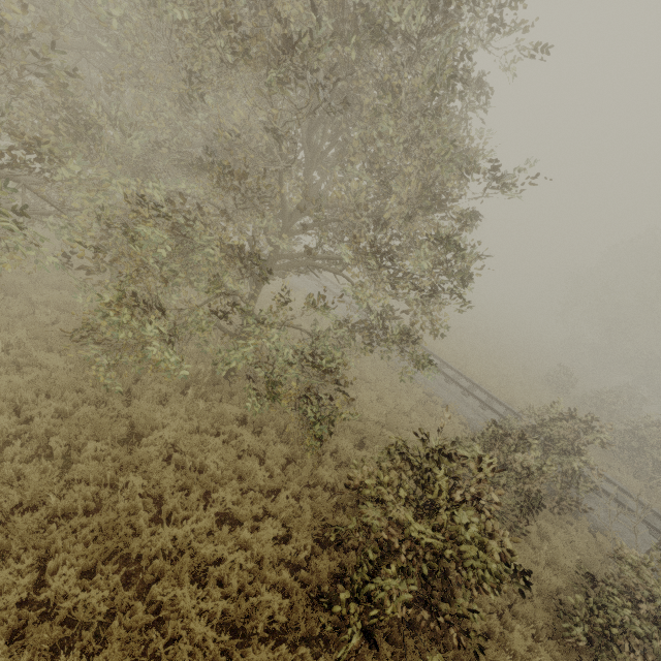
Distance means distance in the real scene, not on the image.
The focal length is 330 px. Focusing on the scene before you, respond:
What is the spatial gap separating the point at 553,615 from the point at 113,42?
1684 cm

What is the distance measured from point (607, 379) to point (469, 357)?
89.9ft

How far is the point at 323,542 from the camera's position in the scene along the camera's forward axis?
744 centimetres

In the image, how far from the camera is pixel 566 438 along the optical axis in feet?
38.9

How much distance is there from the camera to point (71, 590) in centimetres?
480

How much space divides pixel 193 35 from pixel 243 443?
25.9ft

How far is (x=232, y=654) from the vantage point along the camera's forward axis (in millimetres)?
5137

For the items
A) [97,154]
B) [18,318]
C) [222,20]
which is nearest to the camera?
[222,20]

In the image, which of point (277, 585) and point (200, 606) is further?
point (277, 585)

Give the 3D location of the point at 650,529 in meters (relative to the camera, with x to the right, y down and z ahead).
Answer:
(12.20, 7.59, 12.61)

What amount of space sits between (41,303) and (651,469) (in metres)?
26.3

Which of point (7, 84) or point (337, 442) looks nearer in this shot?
point (7, 84)

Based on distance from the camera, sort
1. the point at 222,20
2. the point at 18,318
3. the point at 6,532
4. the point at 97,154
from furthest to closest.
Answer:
the point at 18,318 > the point at 97,154 > the point at 6,532 > the point at 222,20

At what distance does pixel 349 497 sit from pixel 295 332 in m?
8.15

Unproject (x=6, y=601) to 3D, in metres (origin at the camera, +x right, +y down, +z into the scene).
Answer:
(-4.24, 3.55, 4.33)

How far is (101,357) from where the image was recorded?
6.56 meters

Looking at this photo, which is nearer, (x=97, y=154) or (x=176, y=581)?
(x=176, y=581)

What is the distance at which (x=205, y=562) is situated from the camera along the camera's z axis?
6.13 meters

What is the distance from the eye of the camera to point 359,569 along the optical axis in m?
5.37

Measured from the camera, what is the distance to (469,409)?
15500 mm

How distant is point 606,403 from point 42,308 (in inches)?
1221

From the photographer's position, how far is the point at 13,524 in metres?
5.05

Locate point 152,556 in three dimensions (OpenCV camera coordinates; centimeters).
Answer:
(-311, 394, 578)
